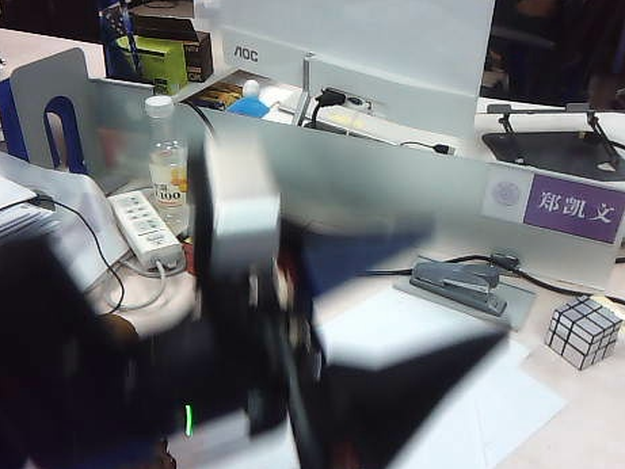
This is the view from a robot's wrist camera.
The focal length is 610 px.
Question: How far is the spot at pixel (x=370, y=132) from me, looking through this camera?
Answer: The spot at pixel (x=370, y=132) sits 41 in from the camera.

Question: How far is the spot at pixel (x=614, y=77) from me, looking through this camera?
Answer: The spot at pixel (x=614, y=77) sits 136 in from the camera.

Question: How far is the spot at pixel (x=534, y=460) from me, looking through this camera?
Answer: The spot at pixel (x=534, y=460) sits 25 in from the camera.

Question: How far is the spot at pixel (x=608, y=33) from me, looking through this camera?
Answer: The spot at pixel (x=608, y=33) sits 62 in from the camera.

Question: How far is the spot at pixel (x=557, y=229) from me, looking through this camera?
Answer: The spot at pixel (x=557, y=229) sits 34 in from the camera.

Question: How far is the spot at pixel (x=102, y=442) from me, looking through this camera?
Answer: The spot at pixel (x=102, y=442) sits 10 in from the camera.

